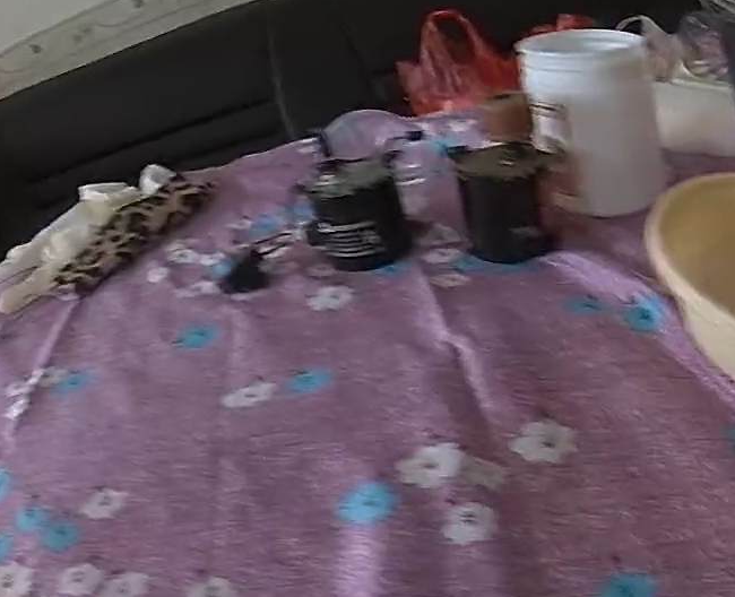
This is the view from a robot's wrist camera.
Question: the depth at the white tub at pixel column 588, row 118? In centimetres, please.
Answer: 40.0 centimetres

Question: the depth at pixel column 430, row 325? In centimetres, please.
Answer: 35.9 centimetres

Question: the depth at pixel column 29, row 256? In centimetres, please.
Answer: 60.1 centimetres

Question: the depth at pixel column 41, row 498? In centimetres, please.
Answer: 31.2 centimetres

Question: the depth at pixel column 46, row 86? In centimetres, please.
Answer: 154.3 centimetres

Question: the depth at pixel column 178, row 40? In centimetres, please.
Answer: 149.7 centimetres

